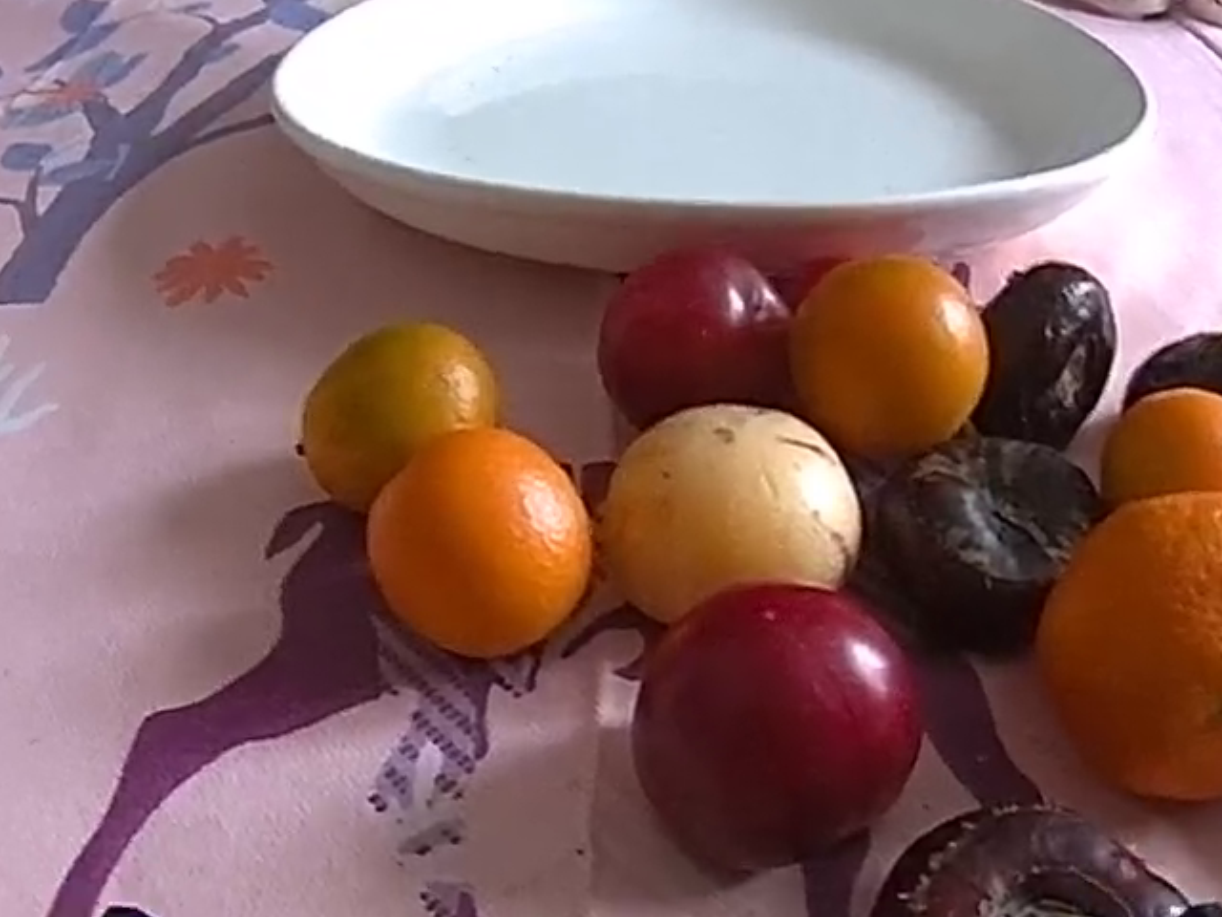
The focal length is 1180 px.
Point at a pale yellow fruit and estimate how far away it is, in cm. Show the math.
Pixel: (730, 512)
Edge pixels: (596, 536), (849, 480)
Size in pixels = sqrt((849 - 596)^2 + (536 - 480)^2) = 259 px
Real size: about 4.3 cm
Distance = focal length * real size / size in pixels = 1180 * 4.3 / 259 = 19.6 cm
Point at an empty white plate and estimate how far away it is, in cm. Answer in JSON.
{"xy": [709, 109], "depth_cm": 34.5}
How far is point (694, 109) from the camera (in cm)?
34.5
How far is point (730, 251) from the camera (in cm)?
22.6
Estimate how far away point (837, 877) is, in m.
0.17
